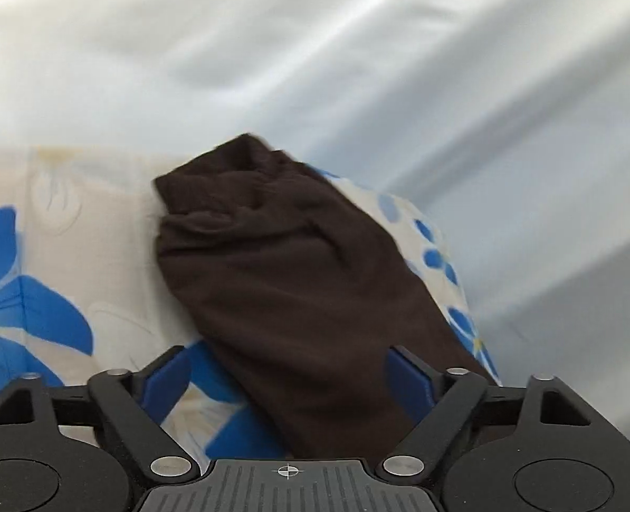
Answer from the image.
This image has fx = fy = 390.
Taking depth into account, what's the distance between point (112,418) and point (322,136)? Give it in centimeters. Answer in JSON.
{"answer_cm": 42.7}
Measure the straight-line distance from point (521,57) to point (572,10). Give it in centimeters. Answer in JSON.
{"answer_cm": 9.1}
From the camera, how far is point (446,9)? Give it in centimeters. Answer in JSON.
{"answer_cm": 35.7}
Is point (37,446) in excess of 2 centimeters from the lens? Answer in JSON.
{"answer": true}
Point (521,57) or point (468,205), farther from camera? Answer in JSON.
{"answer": "point (468,205)"}
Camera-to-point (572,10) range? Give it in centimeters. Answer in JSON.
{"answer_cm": 28.7}
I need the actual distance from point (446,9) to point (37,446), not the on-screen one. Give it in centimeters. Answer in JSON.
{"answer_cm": 48.0}
